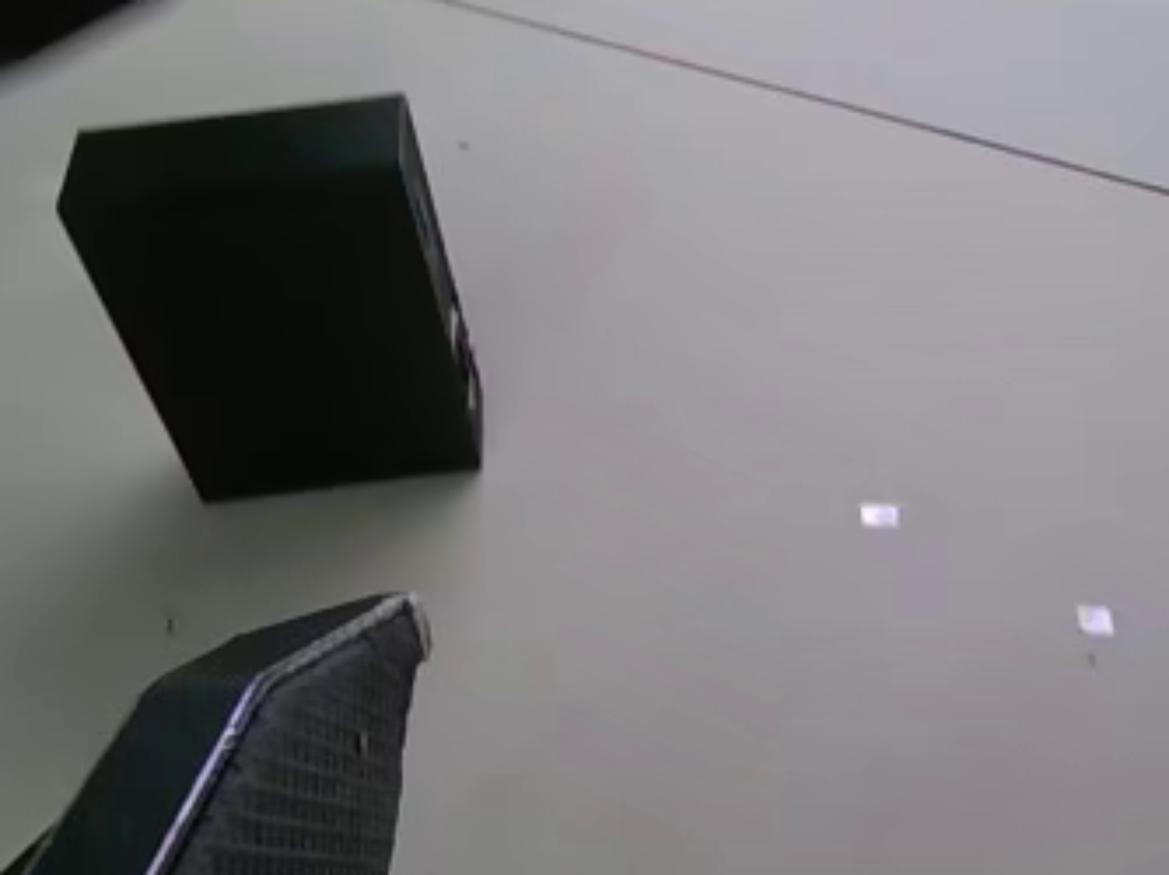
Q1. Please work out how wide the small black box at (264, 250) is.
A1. 4.6 cm

